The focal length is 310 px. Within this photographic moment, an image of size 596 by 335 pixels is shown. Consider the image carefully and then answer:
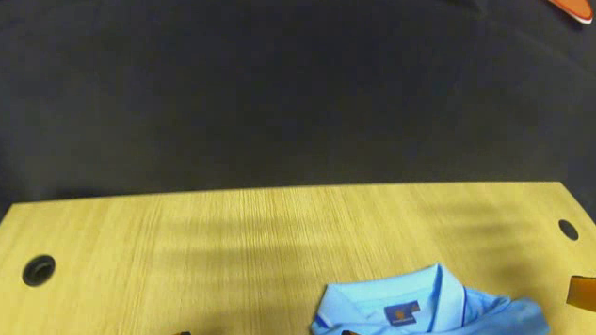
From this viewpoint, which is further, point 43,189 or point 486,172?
point 486,172

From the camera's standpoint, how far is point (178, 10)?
0.214 metres

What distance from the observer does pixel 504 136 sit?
36.4cm

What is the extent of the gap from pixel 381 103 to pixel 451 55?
0.344 ft

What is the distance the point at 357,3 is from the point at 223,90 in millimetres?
158

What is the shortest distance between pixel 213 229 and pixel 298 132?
0.498 ft

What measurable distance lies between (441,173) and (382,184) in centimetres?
9.6

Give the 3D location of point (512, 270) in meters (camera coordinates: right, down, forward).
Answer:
(0.268, 0.125, 0.279)

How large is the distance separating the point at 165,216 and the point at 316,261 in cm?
18.6

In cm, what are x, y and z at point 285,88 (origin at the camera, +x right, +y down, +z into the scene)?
(-1.0, -8.8, 28.8)

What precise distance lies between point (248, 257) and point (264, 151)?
13.3cm

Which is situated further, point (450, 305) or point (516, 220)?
point (516, 220)

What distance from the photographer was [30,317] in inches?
7.50

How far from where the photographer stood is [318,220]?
1.068 feet

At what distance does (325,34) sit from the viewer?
0.252 metres

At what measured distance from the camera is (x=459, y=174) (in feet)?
1.338

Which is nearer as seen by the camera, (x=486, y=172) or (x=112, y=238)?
(x=112, y=238)

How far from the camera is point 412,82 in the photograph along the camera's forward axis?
0.976 ft

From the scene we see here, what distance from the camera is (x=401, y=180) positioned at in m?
0.399

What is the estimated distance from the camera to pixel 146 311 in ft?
0.725

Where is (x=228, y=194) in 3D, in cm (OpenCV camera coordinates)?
(-8.5, 3.6, 36.0)
